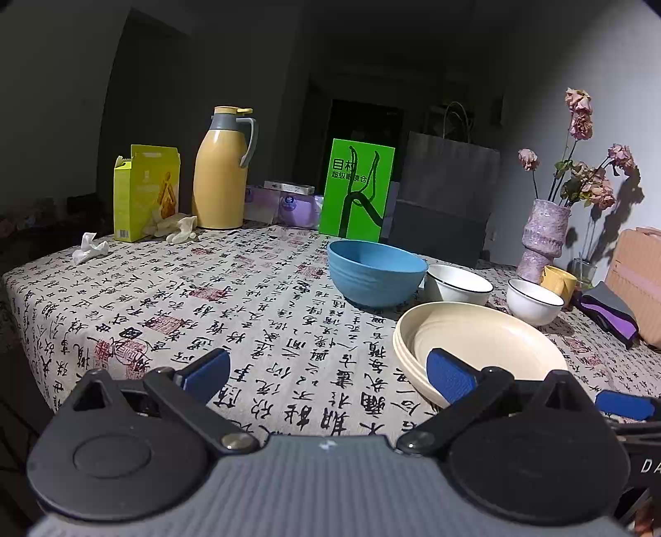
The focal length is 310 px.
| camera range to pixel <132, 125> (metres) | 2.5 |
| excess range of pixel <213, 199> relative to pixel <373, 381> (metres) | 0.4 |
| pixel <438, 23> z-depth (metres) | 2.3 |
| range delta pixel <315, 163> minus pixel <451, 238> (metres) | 3.7 |
